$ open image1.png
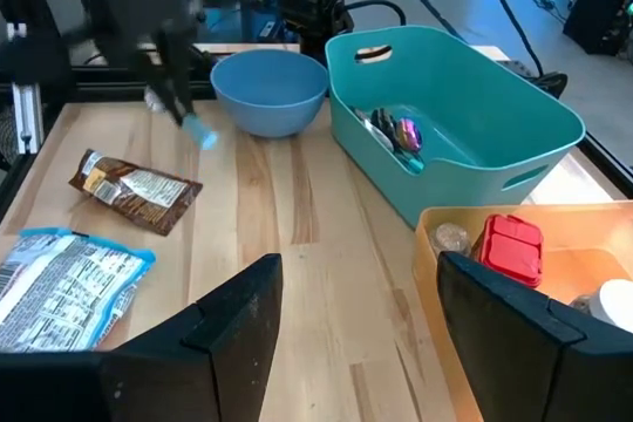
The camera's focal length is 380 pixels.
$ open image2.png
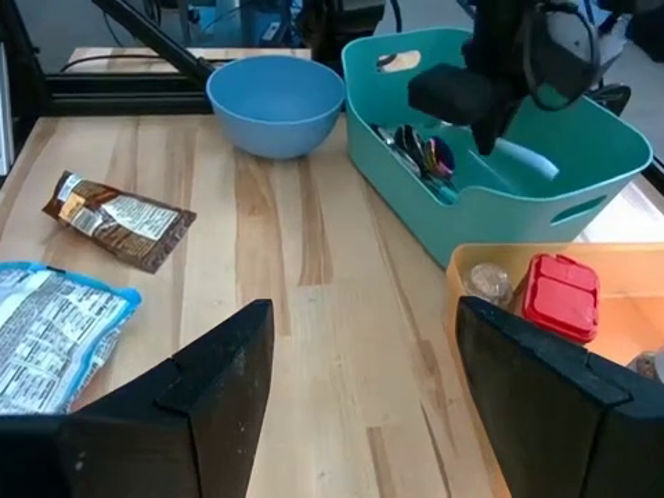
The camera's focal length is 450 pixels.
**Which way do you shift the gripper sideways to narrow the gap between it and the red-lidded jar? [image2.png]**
right

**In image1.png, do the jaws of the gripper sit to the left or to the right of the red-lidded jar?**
left

